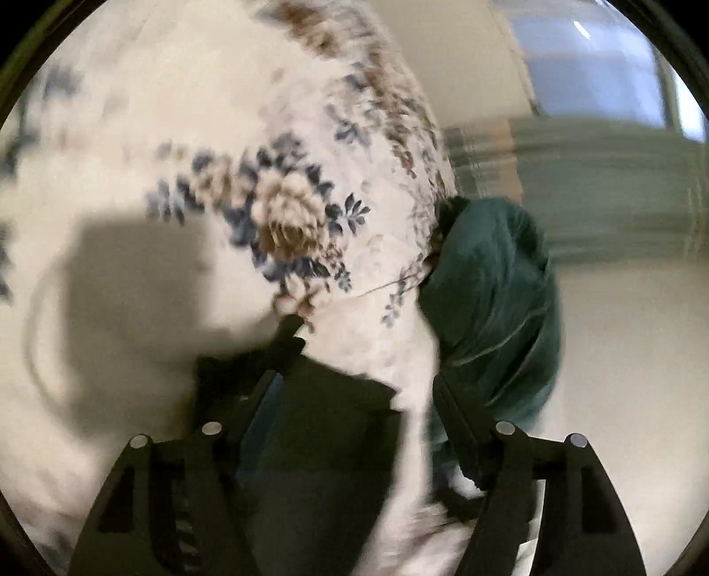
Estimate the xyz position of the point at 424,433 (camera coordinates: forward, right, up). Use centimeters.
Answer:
(56.1, 15.5, -30.1)

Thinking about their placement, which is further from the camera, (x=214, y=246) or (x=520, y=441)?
(x=214, y=246)

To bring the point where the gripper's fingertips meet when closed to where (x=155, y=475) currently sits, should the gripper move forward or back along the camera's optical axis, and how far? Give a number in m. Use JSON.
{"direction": "back", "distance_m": 0.077}

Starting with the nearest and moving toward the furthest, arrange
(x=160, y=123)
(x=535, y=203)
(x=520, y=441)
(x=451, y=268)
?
1. (x=520, y=441)
2. (x=160, y=123)
3. (x=451, y=268)
4. (x=535, y=203)

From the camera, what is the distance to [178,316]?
160 mm

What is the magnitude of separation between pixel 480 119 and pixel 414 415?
1.125 meters

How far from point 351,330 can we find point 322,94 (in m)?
0.335

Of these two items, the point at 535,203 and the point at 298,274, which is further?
the point at 535,203

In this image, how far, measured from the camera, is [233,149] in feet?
0.639

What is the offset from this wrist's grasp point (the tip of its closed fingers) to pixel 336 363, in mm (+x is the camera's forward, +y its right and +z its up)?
(191, -24, -39)

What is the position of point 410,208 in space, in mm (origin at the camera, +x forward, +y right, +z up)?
(518, 107, 189)

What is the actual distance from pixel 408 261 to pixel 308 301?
0.905 ft

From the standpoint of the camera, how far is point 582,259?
1.089m

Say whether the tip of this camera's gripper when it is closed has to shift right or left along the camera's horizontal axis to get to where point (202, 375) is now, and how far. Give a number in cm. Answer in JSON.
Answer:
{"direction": "left", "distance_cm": 11.4}

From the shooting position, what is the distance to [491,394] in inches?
26.58

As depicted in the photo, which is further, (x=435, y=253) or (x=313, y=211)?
(x=435, y=253)

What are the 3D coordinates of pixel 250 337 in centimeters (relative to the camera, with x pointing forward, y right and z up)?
(21.8, -9.0, -3.0)

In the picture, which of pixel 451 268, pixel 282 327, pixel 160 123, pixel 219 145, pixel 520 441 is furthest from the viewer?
pixel 451 268

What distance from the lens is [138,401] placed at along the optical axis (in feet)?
0.409

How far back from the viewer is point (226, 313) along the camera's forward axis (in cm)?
19.7

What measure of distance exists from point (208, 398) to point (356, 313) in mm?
229

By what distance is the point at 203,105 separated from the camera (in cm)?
15.7

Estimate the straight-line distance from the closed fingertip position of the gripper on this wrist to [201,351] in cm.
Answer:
12.3

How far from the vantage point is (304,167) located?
0.910 ft

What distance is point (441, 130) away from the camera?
95.4 cm

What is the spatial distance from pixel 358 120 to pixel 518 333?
64.4 centimetres

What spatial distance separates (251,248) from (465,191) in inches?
45.00
